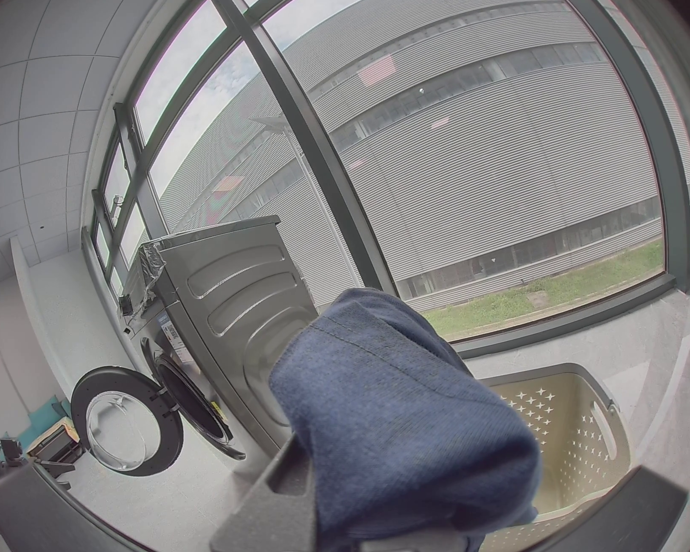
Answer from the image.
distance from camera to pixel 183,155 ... 46.5 inches
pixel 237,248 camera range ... 18.8 inches
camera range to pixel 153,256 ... 12.0 inches
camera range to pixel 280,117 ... 34.5 inches
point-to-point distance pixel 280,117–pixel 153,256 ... 35.6 inches
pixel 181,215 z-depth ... 53.7 inches
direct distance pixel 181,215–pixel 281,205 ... 37.9 inches
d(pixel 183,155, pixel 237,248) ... 53.1 inches
